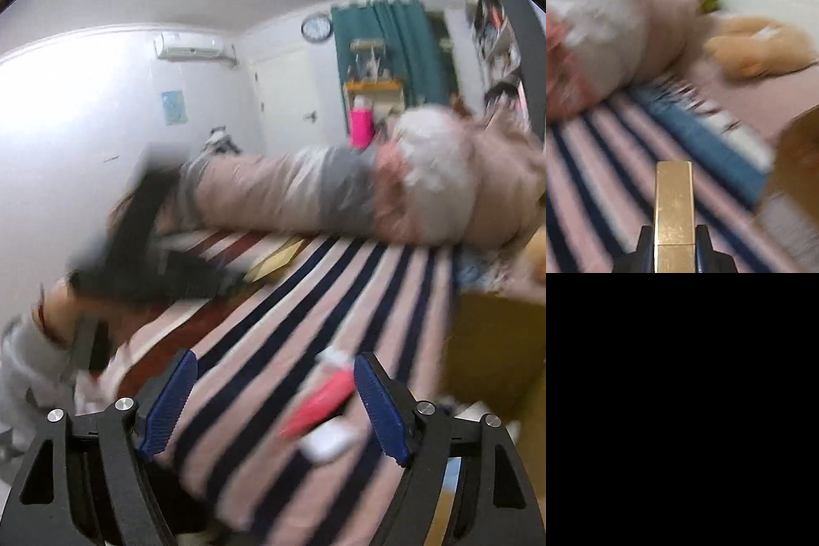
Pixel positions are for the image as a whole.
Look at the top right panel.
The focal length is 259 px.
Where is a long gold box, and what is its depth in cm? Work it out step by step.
Pixel: (673, 218)
Edges: (653, 255), (696, 255)
Span in the image = 696 − 653 = 43 px
True span ≈ 1.8 cm
Depth = focal length × true span / span in the image = 259 × 1.8 / 43 = 10.8 cm
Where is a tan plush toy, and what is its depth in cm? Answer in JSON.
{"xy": [759, 49], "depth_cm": 51.0}
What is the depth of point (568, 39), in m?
0.433
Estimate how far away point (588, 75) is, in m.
0.503
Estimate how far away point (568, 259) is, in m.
0.307
